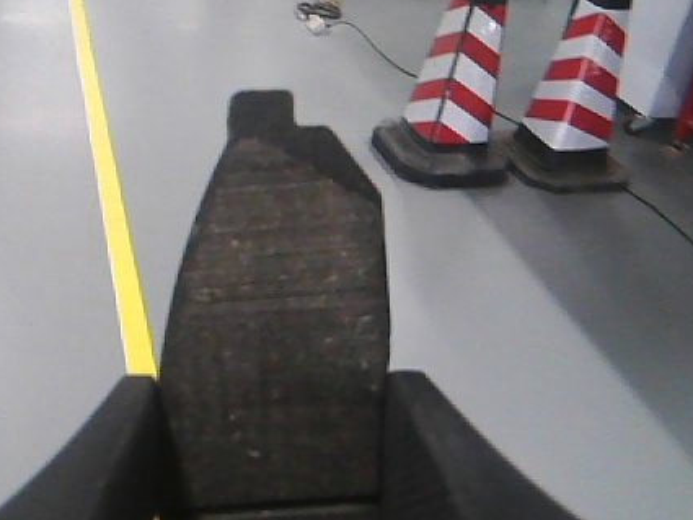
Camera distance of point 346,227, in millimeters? 137 millimeters
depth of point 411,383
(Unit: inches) 4.9 inches
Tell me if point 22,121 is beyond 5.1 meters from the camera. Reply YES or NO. NO
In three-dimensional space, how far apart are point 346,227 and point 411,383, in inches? 1.2 inches
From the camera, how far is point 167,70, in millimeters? 2729 millimeters
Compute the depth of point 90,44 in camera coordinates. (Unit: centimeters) 282.4 centimeters
